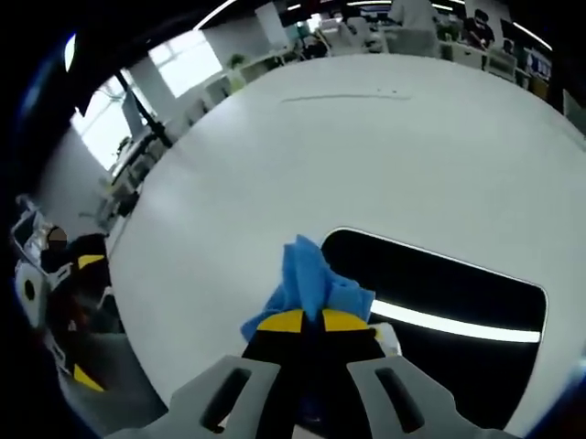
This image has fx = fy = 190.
distance from camera to the cloth seen at (309, 282): 0.115 m
distance from camera to point (169, 364): 0.136 m
distance from camera to point (196, 264): 0.200 m
distance from camera to point (367, 292): 0.111 m
distance from camera to point (203, 317): 0.159 m
distance from camera to point (231, 265): 0.183 m
est. distance point (276, 100) to the cloth seen at (309, 282): 0.479 m
camera-to-point (276, 100) distance: 0.424 m
